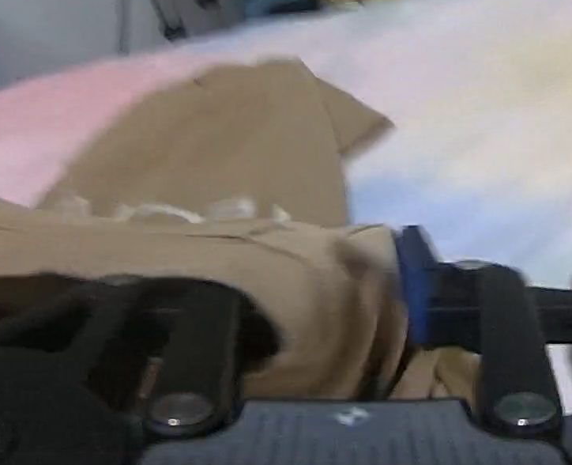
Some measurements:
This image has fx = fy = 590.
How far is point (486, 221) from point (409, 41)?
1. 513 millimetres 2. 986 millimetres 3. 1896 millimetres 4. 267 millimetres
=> 4
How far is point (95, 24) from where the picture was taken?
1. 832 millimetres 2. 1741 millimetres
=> 2
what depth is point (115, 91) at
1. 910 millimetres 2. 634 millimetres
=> 2
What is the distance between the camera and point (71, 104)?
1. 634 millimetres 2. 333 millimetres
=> 1
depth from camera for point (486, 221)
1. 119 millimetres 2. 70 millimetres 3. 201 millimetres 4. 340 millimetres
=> 4
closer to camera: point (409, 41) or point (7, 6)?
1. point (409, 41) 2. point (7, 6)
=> 1
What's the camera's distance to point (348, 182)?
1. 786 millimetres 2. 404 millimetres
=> 2
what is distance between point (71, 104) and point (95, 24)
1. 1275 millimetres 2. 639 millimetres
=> 1
